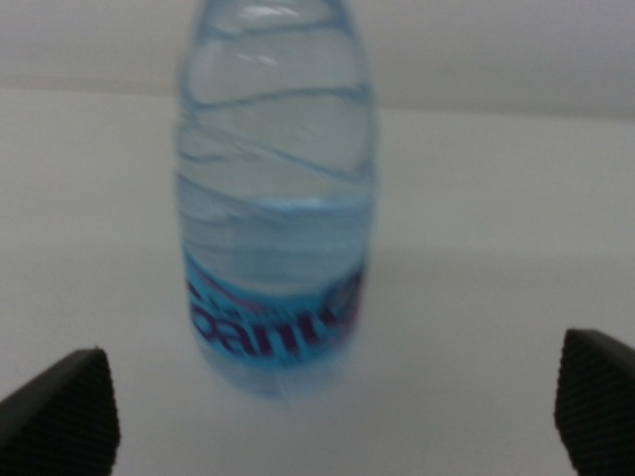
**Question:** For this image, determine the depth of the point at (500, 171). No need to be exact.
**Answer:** 0.35 m.

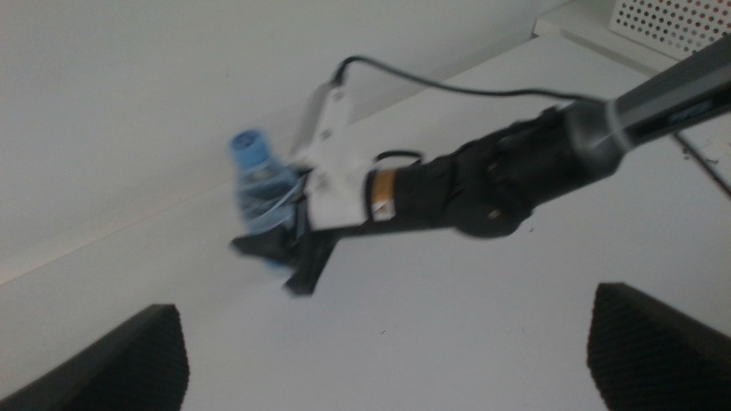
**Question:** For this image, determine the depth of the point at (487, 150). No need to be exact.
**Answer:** 0.37 m.

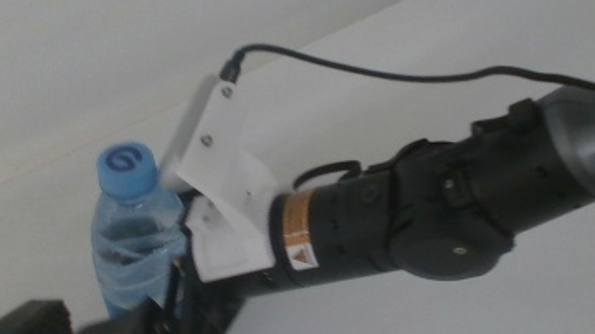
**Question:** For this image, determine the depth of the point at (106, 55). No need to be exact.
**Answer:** 0.68 m.

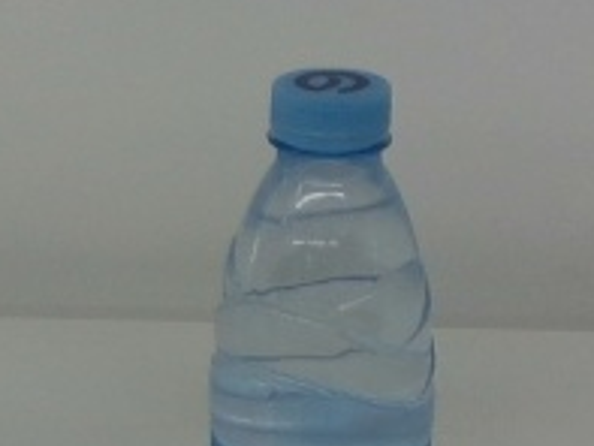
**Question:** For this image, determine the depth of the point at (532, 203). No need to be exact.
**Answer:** 0.64 m.

